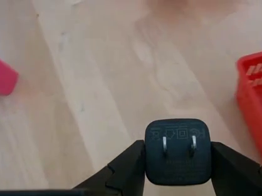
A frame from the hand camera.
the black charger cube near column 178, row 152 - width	29 millimeters
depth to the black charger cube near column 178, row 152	90 millimeters
